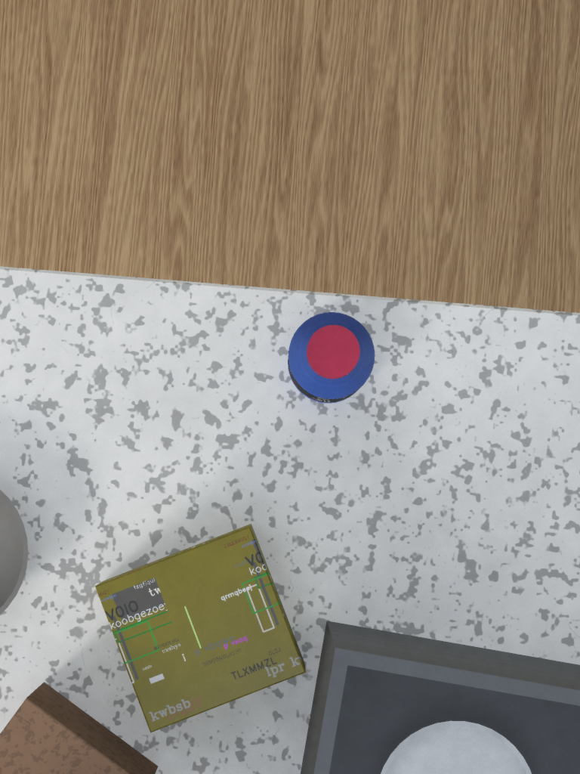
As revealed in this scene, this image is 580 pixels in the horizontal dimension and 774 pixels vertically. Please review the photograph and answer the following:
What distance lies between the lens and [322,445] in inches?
43.79

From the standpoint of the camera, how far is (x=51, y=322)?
43.89 inches

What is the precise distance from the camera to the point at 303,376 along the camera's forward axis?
3.381 ft

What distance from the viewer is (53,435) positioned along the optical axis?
1.111 metres

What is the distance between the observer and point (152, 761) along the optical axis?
1102 mm

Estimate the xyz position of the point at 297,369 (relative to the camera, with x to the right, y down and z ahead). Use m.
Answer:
(0.004, -0.010, 1.032)

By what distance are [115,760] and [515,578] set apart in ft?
0.894

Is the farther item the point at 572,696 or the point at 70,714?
the point at 70,714

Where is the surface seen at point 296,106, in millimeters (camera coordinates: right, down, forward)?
(6, -278, 1763)

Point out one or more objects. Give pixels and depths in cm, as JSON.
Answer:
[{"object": "box", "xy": [201, 628], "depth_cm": 105.4}]

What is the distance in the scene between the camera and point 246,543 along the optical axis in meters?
1.056

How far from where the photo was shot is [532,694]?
0.937 metres

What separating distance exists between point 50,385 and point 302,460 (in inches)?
6.49

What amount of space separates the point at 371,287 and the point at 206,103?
246mm

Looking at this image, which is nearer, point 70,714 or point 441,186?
point 70,714

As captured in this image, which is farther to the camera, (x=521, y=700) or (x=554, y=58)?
(x=554, y=58)

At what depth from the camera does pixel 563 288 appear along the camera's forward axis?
1756 mm

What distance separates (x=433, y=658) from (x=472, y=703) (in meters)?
0.142
